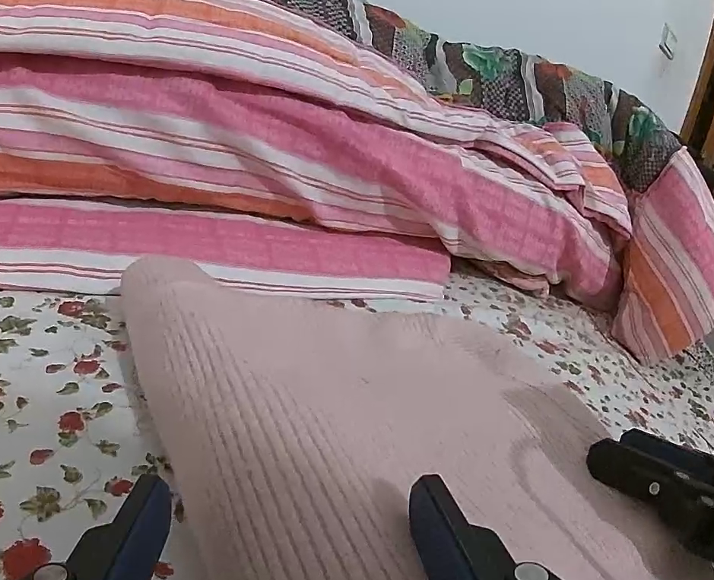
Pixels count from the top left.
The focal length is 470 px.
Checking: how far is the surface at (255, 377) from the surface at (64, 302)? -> It's about 6.5 inches.
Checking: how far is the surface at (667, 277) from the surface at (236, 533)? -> It's about 24.5 inches.
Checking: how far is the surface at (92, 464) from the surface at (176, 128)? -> It's about 10.1 inches.
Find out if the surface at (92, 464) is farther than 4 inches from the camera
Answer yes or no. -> yes
